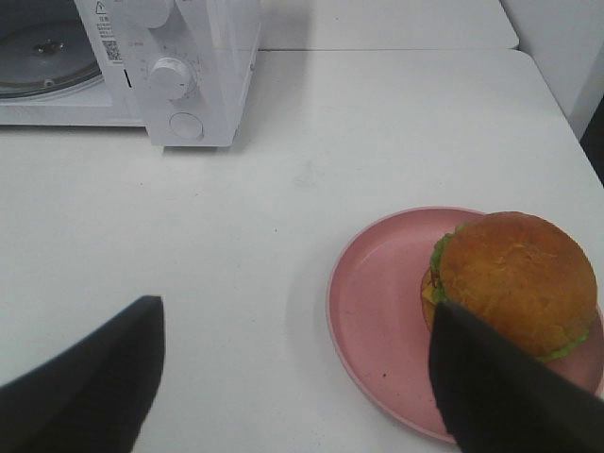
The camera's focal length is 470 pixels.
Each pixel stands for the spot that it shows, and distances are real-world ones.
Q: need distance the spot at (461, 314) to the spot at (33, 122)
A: approximately 57.1 centimetres
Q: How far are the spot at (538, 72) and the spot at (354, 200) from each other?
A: approximately 33.6 centimetres
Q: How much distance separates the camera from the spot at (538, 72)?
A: approximately 62.2 centimetres
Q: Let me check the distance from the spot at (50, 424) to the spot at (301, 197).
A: approximately 43.1 centimetres
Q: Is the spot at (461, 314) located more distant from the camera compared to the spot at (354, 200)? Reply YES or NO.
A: NO
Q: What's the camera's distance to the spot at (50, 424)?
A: approximately 6.3 centimetres
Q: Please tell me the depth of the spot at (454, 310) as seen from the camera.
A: approximately 11.4 centimetres
